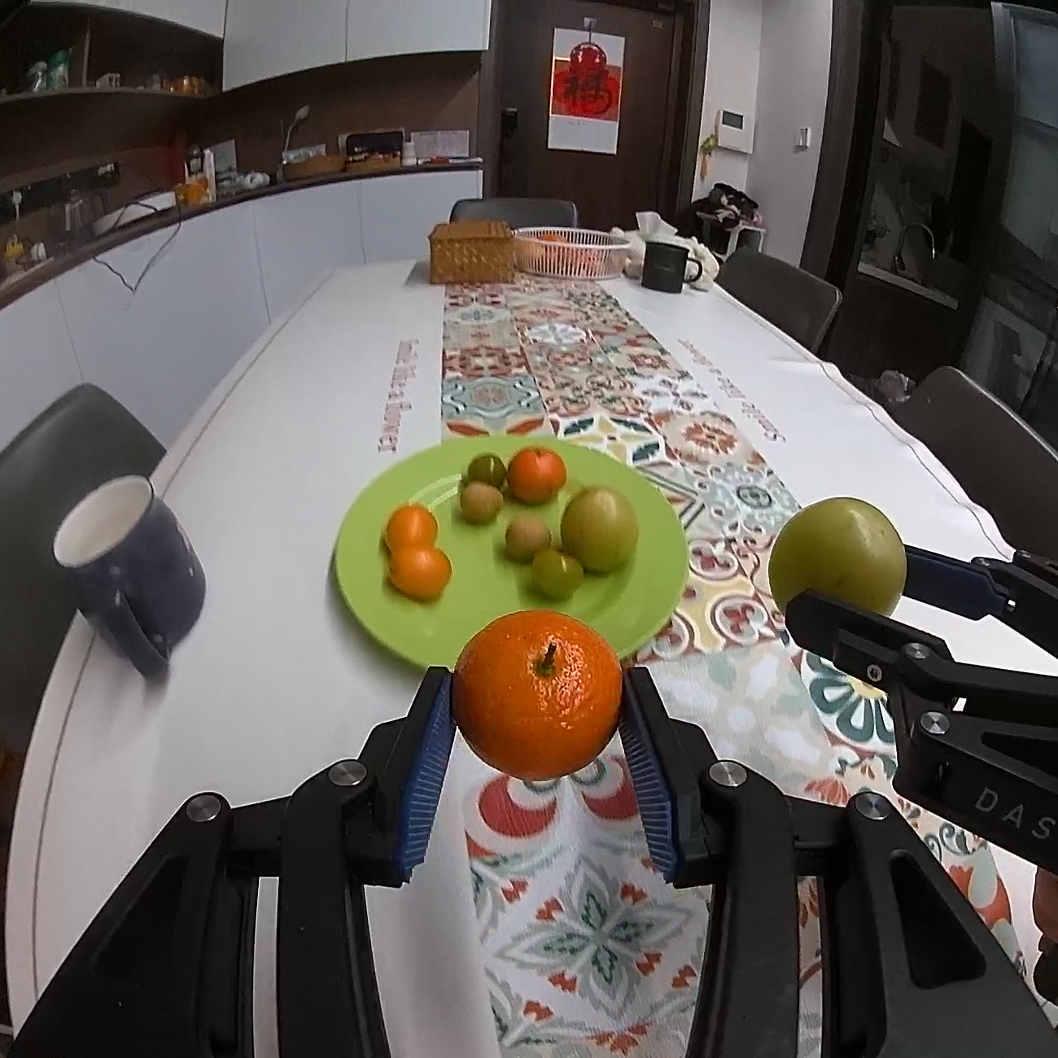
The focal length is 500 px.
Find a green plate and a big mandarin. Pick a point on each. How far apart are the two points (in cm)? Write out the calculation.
Green plate: at (630, 604), depth ≈ 27.7 cm
Big mandarin: at (535, 684), depth ≈ 10.1 cm
Gap across the image ≈ 5.3 cm
Depth gap = 27.7 - 10.1 = 17.6 cm
Total distance = sqrt(gap across the image^2 + depth gap^2) = sqrt(5.3^2 + 17.6^2) = 18.4 cm
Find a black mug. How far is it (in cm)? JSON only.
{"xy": [128, 560], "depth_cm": 20.2}
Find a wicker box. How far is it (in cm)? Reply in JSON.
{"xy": [467, 251], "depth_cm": 77.7}
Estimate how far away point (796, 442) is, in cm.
45.7
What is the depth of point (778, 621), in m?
0.29
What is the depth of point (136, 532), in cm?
20.5
